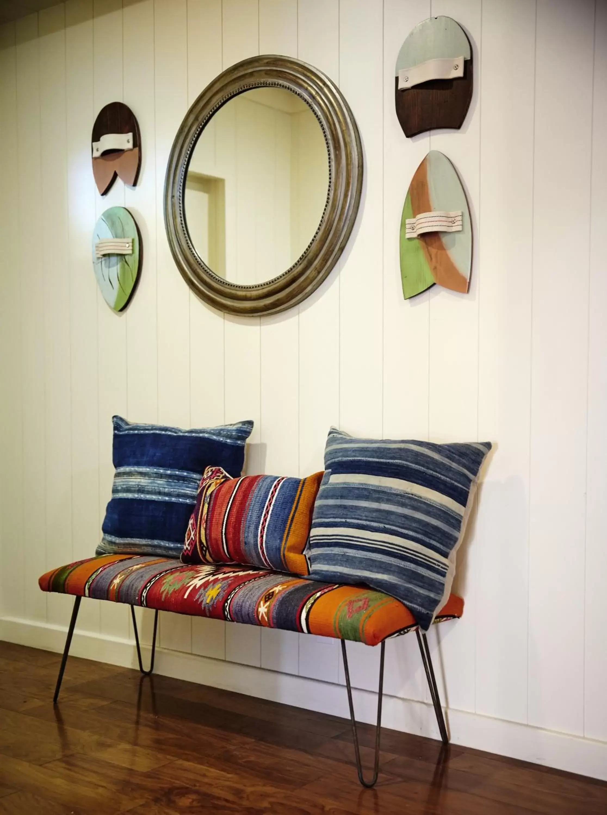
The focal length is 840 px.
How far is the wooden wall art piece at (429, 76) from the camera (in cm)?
251.6
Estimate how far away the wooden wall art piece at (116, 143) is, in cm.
332.6
